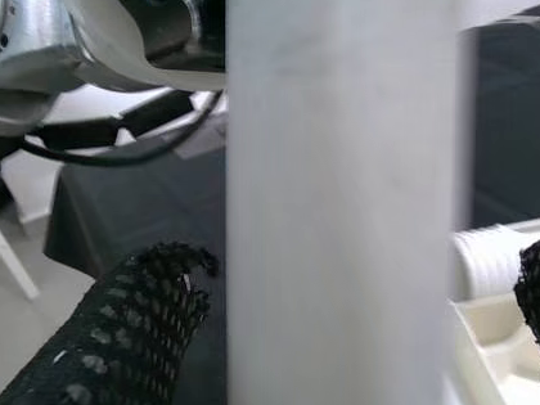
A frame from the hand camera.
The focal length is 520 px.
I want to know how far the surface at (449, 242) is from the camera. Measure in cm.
7.2 cm
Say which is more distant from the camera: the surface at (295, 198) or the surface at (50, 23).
The surface at (50, 23)
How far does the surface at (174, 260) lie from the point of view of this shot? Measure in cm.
8.9 cm
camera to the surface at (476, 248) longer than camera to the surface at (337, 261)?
Yes
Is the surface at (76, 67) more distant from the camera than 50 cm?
No
